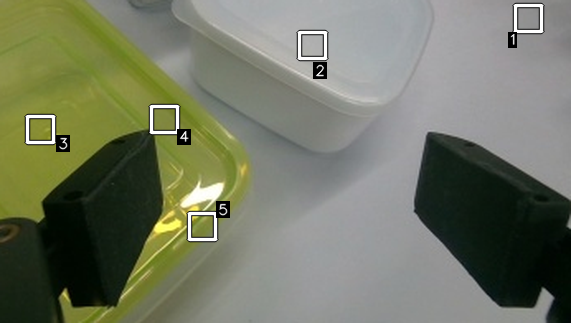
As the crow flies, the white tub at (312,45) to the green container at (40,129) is 15 cm.
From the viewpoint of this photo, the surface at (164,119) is 21 cm away.
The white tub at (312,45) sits 18 cm from the camera.
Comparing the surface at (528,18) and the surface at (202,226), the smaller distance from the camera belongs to the surface at (202,226).
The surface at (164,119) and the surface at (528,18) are 36 cm apart.
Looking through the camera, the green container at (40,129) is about 19 cm away.
